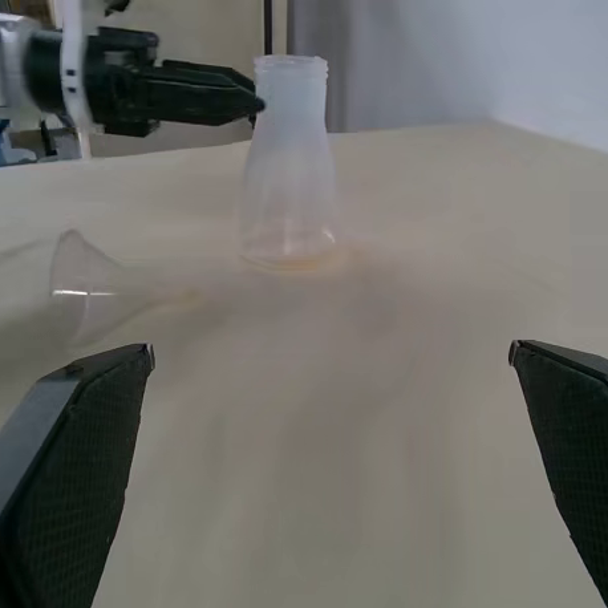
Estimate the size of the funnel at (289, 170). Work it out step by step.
True span ≈ 13.8 cm
Opposite edges: (289, 56), (289, 268)
Span in the image = 268 - 56 = 212 px
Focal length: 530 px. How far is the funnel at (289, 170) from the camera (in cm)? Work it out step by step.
Depth = focal length · true span / span in the image = 530 · 13.8 / 212 = 34.5 cm
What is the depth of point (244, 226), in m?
0.374
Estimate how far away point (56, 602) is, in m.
0.063
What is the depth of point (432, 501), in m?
0.202
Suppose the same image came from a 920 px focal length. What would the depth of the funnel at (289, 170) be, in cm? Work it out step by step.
Depth = focal length · true span / span in the image = 920 · 13.8 / 212 = 59.9 cm
